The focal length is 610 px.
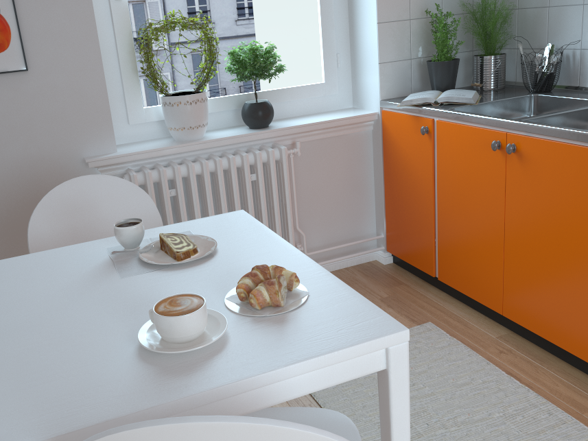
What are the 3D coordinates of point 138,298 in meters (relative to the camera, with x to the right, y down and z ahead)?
(-0.32, 0.16, 1.25)

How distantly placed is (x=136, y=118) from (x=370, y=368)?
2038 millimetres

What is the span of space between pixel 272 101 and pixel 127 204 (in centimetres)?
124

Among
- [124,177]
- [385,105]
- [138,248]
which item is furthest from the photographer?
[385,105]

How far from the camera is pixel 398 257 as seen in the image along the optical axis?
10.3 feet

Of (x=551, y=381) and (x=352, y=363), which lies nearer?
(x=352, y=363)

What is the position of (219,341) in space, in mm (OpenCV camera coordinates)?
(-129, 211, 1059)

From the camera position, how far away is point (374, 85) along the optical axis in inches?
118

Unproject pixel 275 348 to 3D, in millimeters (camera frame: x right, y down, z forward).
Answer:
(-31, 214, 1027)

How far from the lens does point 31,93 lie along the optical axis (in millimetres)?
2403

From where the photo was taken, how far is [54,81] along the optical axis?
2426 millimetres

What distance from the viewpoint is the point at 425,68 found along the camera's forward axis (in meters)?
3.05

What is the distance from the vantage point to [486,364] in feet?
7.55

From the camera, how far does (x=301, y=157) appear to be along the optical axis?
299 cm

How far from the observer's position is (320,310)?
1.14 meters

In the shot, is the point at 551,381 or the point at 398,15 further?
the point at 398,15

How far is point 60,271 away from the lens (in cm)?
142

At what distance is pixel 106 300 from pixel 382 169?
6.82ft

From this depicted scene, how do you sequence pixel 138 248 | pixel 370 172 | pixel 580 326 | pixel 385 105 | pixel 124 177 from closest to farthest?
pixel 138 248
pixel 580 326
pixel 124 177
pixel 385 105
pixel 370 172

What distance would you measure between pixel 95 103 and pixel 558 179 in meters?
1.81

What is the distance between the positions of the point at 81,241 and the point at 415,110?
5.19ft

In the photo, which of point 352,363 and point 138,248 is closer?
point 352,363

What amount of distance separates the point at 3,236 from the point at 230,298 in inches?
66.7
